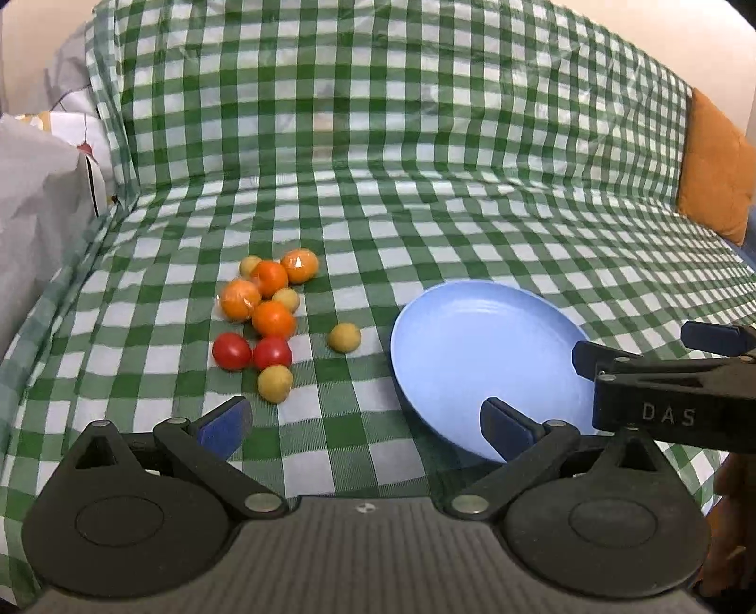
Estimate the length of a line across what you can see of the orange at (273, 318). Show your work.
True span: about 3.7 cm
Endpoints: (252, 317), (295, 321)
Span in pixels = sqrt((295 - 252)^2 + (321 - 317)^2) = 43 px
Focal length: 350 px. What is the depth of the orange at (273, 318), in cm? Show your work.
Distance from the camera = focal length * true span / span in pixels = 350 * 3.7 / 43 = 30.1 cm
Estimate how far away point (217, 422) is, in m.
0.10
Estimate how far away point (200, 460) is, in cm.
7.0
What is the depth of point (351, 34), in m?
0.43
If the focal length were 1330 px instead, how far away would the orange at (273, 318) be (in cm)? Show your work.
Distance from the camera = focal length * true span / span in pixels = 1330 * 3.7 / 43 = 114.4 cm
